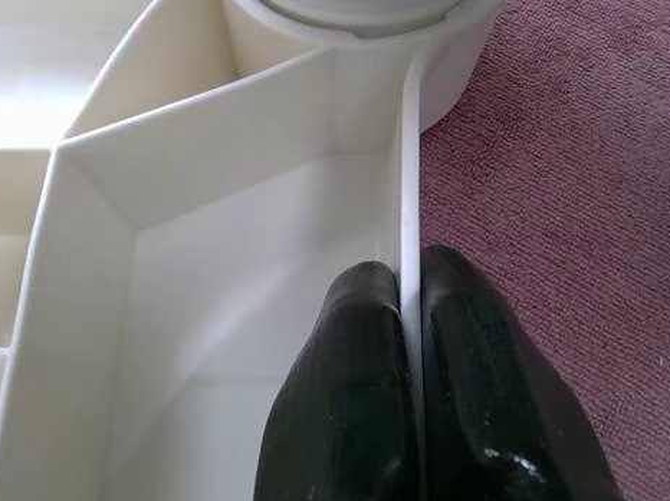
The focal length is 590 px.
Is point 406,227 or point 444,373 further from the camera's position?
point 406,227

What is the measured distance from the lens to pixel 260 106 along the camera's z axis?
129mm

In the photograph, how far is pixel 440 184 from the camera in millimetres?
154

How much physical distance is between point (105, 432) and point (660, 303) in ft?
0.444

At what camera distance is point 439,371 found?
0.224 ft

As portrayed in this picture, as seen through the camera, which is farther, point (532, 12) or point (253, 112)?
point (532, 12)

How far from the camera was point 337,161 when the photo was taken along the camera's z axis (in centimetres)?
14.8

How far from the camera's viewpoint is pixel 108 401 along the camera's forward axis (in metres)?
0.136

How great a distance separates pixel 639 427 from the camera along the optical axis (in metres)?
0.132

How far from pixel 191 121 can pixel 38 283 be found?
0.045 m

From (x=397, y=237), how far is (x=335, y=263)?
0.042m

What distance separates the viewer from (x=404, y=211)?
97 millimetres

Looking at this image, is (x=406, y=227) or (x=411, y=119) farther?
(x=411, y=119)

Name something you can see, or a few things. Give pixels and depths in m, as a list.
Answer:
- corner socket (368,15): 0.110 m

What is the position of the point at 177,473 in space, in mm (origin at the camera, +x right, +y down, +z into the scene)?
(-35, 49, 131)

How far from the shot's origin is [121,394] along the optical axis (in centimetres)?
13.9

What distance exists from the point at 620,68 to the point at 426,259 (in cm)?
11.9

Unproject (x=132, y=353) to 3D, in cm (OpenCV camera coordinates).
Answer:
(-4.8, 2.5, 14.1)
